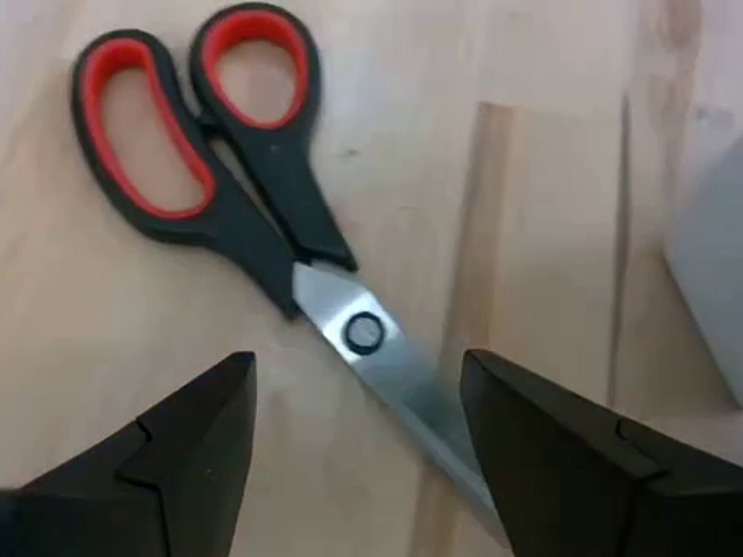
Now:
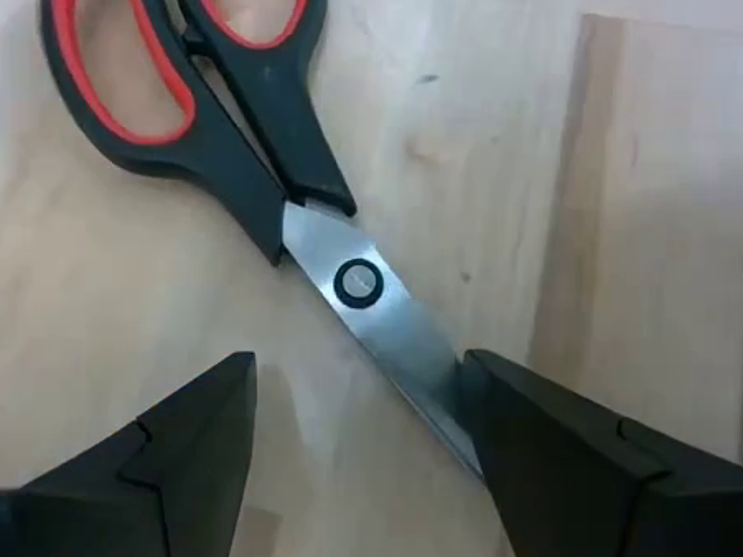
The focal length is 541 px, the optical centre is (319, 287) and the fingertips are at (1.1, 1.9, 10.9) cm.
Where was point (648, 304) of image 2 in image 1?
[532, 349]
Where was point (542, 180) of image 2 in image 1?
[446, 242]
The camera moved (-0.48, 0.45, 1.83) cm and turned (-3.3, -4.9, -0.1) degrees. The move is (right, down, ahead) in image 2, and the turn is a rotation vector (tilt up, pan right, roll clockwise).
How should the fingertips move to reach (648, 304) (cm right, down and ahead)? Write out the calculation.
Same point in image 1: (532, 349)
Lens distortion: small
Corrected for the turn = (532, 349) rotated by (3.3, 4.9, 0.1) degrees = (586, 320)
Disparity in x = 586 - 648 = -62 px
Pixels from centre = 586 - 319 = 267 px
Depth = (focal length × move right - pixels from centre × move ahead) / disparity = (541 × (-0.48) - 267 × 1.83) / (-62) = (-259.68 - 488.61) / (-62) = -748.29 / (-62) = 12.1 cm
Right of the camera = (x - centre x) × depth / focal length = (648 - 319) × 12.1 / 541 = 7.4 cm
Down from the camera = (y - centre y) × depth / focal length = (304 - 287) × 12.1 / 541 = 0.4 cm
From the fingertips = (right, down, depth) - fingertips = (7.4, 0.4, 12.1) - (1.1, 1.9, 10.9) = (6.3, -1.5, 1.2) cm
Would closing now pinch that exact spot? no
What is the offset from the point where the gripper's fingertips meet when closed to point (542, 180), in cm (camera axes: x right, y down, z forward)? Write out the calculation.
Same point in image 1: (446, 242)
Lens distortion: small
Corrected for the turn = (446, 242) rotated by (3.3, 4.9, 0.1) degrees = (497, 209)
Disparity in x = 497 - 542 = -45 px
Pixels from centre = 497 - 319 = 178 px
Depth = (focal length × move right - pixels from centre × move ahead) / disparity = (541 × (-0.48) - 178 × 1.83) / (-45) = (-259.68 - 325.74) / (-45) = -585.42 / (-45) = 13.0 cm
Right of the camera = (x - centre x) × depth / focal length = (542 - 319) × 13.0 / 541 = 5.4 cm
Down from the camera = (y - centre y) × depth / focal length = (180 - 287) × 13.0 / 541 = -2.6 cm
From the fingertips = (right, down, depth) - fingertips = (5.4, -2.6, 13.0) - (1.1, 1.9, 10.9) = (4.3, -4.5, 2.1) cm
Would closing now pinch that exact spot? no
